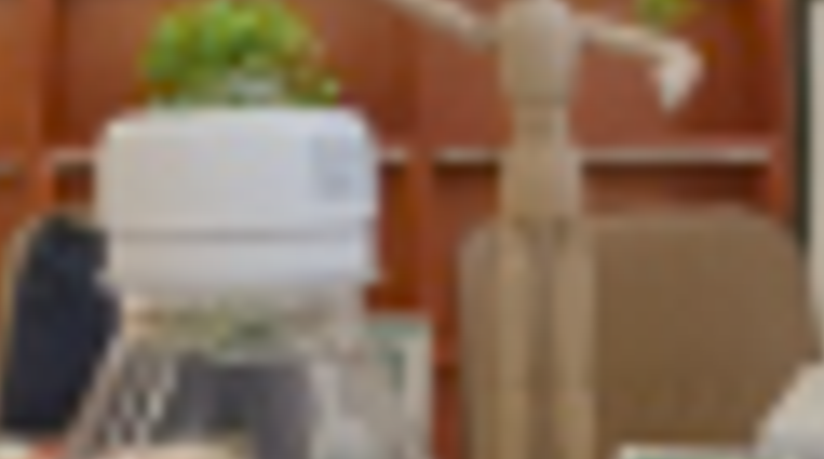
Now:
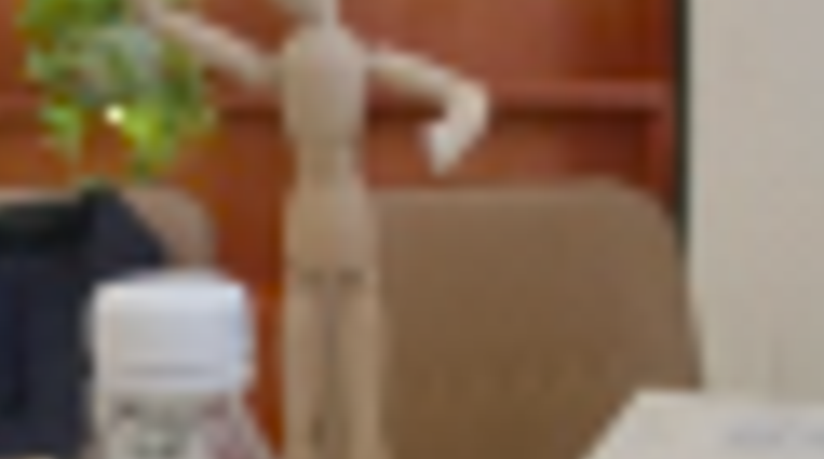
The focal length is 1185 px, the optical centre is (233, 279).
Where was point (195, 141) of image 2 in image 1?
hidden
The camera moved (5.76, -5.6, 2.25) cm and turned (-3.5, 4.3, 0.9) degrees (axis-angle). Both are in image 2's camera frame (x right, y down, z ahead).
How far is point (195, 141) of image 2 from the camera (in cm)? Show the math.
Same point in image 1: hidden, so can't triangulate
Depth by eye ~ 242.5 cm
